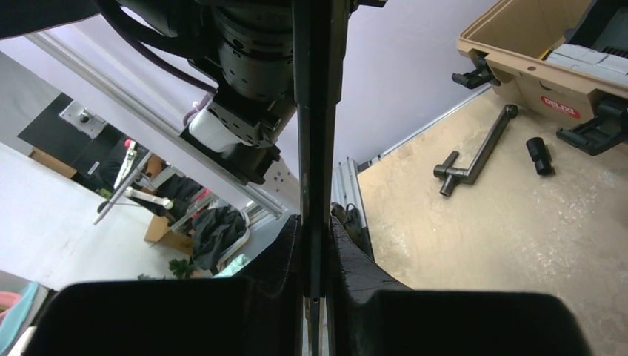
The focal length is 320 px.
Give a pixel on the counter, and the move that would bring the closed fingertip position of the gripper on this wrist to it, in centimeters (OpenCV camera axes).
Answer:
[518, 237], offset (32.9, 6.4, 37.6)

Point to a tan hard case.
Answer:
[522, 83]

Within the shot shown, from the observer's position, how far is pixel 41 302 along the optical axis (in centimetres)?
196.8

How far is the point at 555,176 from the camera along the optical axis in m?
0.54

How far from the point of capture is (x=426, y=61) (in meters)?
0.77

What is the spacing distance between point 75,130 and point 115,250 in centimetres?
185.6

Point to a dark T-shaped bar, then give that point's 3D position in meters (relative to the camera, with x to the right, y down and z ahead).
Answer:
(489,149), at (0.344, -0.067, 0.650)

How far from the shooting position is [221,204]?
1502 mm

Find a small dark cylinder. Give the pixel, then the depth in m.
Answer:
(539, 154), 0.557 m

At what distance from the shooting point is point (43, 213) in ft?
7.50

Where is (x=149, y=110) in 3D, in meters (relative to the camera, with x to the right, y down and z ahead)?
(-0.434, -0.182, 0.812)

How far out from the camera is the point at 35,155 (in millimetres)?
2446

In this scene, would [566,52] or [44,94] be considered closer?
[566,52]

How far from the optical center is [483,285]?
0.52m

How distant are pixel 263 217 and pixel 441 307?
1101 millimetres

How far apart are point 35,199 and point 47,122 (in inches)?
68.81

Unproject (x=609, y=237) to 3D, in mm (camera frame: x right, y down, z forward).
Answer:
(404, 77, 443)

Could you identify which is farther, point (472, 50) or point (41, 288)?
point (41, 288)

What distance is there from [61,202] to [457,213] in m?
2.87

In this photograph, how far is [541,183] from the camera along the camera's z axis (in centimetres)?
55.0

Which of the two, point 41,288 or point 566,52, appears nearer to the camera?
point 566,52
